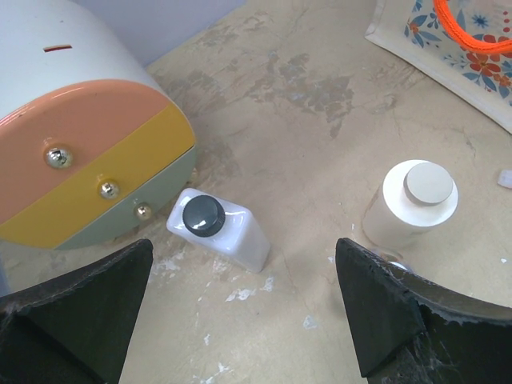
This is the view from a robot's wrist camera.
How far off are the gripper fingertips from the black cap? Answer in centimeters. Number only.
12.4
How far must the jaws travel forward to reach the level of the round drawer box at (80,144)? Answer in centimeters. Number only.
14.5
Is the round drawer box right of the gripper or left of it?
left
